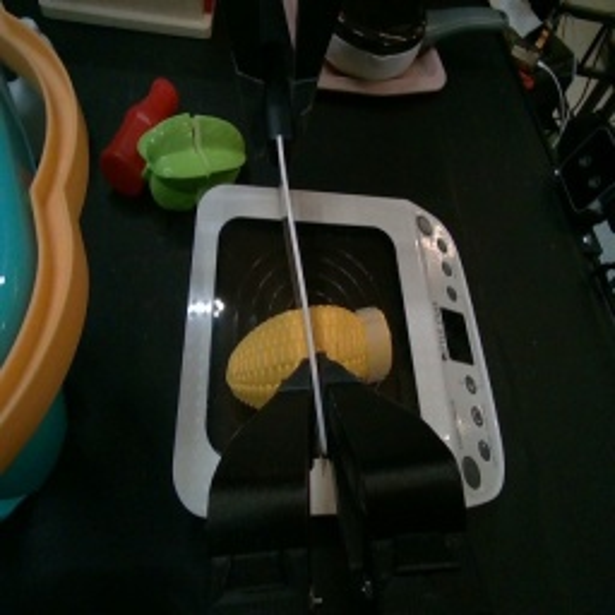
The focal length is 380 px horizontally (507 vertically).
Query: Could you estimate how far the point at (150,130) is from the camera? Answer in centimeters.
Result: 21.5
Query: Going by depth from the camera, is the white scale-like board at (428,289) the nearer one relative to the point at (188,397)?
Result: No.
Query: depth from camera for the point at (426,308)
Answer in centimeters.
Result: 20.8
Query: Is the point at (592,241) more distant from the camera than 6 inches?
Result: Yes.
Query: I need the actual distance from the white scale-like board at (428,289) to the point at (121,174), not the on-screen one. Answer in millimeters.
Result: 183
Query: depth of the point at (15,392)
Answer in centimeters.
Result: 8.1
